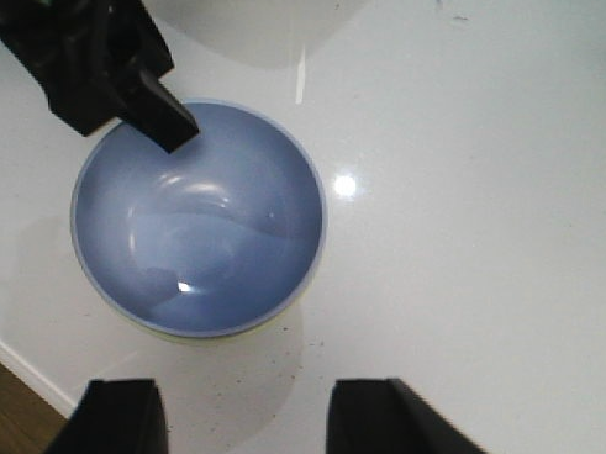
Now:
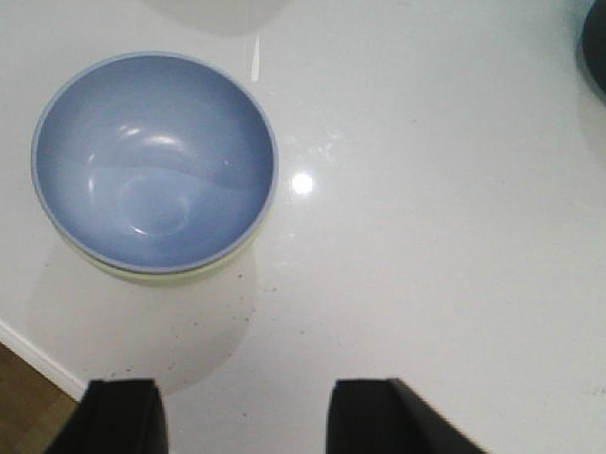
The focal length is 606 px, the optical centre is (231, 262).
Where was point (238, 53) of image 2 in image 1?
[282, 84]
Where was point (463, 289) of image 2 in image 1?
[527, 346]
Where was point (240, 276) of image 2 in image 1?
[285, 329]
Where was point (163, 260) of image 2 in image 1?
[205, 317]
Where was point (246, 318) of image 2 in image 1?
[292, 376]
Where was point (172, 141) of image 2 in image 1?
[215, 188]
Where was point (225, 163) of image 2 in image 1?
[270, 211]
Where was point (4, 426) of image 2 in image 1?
[47, 438]
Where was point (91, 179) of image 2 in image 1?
[132, 230]
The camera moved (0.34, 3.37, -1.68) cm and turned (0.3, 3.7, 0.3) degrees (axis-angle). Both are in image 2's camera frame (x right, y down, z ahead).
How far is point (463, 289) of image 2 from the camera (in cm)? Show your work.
Match in image 1: (527, 346)
Lens distortion: small
Corrected for the turn = (527, 346) rotated by (-0.3, -3.7, -0.3) degrees = (481, 345)
Disparity in y = 345 − 289 = 56 px
Pixels from centre = 345 − 262 = 83 px
Depth = (focal length × move down − pixels from centre × move ahead) / disparity = (606 × 3.37 − 83 × (-1.68)) / 56 = (2042.22 − (-139.44)) / 56 = 2181.66 / 56 = 39.0 cm
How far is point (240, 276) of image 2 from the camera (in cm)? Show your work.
Match in image 1: (285, 329)
Lens distortion: small
Corrected for the turn = (285, 329) rotated by (-0.3, -3.7, -0.3) degrees = (246, 332)
Disparity in y = 332 − 276 = 56 px
Pixels from centre = 332 − 262 = 70 px
Depth = (focal length × move down − pixels from centre × move ahead) / disparity = (606 × 3.37 − 70 × (-1.68)) / 56 = (2042.22 − (-117.6)) / 56 = 2159.82 / 56 = 38.6 cm
